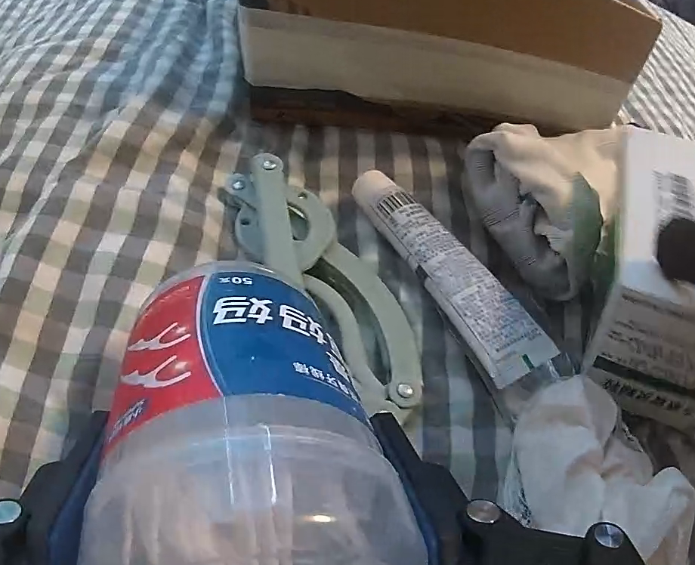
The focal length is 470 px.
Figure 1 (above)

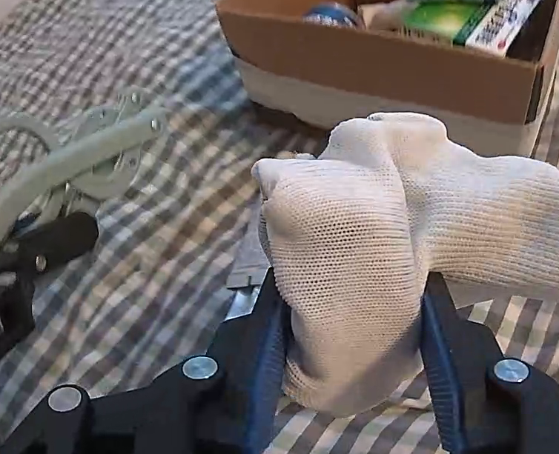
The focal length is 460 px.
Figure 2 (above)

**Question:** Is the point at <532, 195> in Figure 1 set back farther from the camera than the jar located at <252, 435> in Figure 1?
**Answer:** Yes

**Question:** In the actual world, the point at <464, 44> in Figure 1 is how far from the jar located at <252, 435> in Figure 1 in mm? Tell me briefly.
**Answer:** About 196 millimeters apart.

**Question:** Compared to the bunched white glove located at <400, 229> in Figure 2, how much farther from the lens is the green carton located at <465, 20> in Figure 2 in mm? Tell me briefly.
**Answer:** by 160 millimeters

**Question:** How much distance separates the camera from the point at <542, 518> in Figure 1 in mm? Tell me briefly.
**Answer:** I'd say 124 millimeters.

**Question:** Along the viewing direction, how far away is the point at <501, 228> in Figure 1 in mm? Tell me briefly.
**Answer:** It's about 191 millimeters away.

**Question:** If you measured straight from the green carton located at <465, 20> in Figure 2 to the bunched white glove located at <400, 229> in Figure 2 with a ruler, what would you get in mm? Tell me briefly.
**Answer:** They're about 229 millimeters apart.

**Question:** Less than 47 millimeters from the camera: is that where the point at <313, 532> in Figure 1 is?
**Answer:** No

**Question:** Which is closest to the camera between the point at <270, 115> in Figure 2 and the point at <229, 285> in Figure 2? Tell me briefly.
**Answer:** The closer one is the point at <229, 285> in Figure 2.

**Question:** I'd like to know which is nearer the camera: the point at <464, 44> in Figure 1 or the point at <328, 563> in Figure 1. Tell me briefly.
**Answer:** The point at <328, 563> in Figure 1 is nearer the lens.

